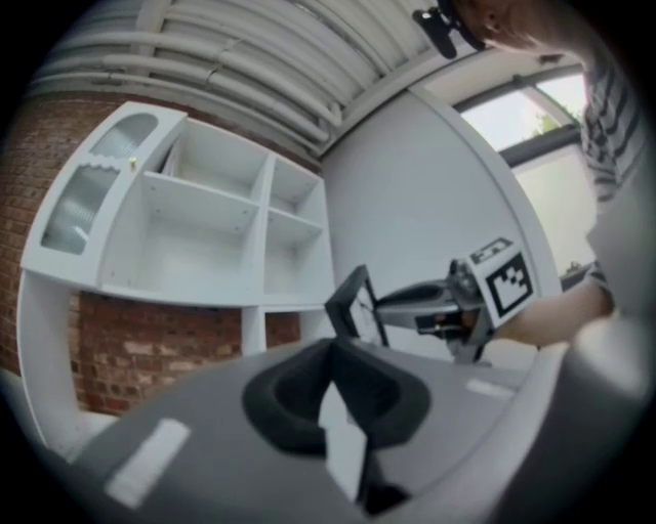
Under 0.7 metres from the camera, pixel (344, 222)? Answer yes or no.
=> no
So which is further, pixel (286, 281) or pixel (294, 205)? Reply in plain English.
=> Pixel (294, 205) is the more distant one.
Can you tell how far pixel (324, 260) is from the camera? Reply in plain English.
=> Estimated at 0.648 metres.
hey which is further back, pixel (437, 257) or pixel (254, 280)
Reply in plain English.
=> Pixel (437, 257), I'd say.
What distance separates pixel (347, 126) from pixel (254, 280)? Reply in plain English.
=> 1.556 metres
